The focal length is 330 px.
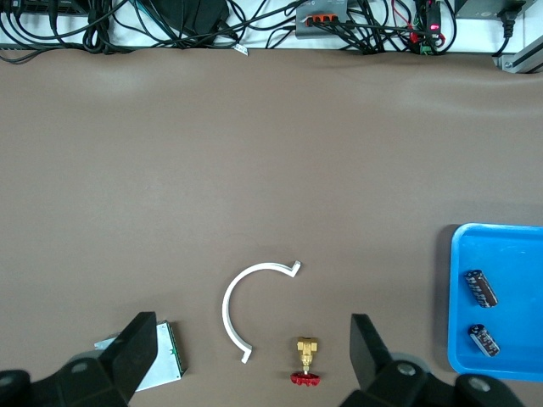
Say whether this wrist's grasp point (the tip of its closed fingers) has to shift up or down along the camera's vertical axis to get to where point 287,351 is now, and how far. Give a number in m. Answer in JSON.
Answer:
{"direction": "down", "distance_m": 0.198}

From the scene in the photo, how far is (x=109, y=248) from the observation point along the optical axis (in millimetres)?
607

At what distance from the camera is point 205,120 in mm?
621

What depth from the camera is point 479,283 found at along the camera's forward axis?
22.33 inches

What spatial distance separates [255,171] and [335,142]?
0.522 ft

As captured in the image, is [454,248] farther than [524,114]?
No

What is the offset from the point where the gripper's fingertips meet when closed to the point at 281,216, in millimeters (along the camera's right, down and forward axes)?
(23, -45, 443)

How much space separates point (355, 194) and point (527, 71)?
39.7cm

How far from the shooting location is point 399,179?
0.609m

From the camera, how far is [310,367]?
589mm

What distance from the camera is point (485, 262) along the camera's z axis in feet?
1.951

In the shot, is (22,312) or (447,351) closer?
(447,351)

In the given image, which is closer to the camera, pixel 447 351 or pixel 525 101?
pixel 447 351

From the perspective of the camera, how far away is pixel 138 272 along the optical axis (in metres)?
0.604

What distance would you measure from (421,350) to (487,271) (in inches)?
7.38

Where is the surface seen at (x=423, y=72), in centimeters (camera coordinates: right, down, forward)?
(28.5, -25.7, 62.2)

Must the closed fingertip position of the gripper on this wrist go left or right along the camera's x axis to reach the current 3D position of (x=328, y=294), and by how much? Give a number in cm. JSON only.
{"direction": "right", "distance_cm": 10.9}

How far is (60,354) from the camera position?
1.951ft

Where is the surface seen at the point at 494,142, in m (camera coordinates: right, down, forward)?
(0.413, -0.121, 0.611)

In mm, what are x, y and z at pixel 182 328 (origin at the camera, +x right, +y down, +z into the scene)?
(-166, 221, 597)

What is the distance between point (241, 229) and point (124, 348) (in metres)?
0.489

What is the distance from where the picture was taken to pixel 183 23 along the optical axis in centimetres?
61.0

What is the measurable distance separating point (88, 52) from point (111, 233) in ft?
1.165

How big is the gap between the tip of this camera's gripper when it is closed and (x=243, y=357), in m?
0.457

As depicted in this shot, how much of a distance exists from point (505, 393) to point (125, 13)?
780mm
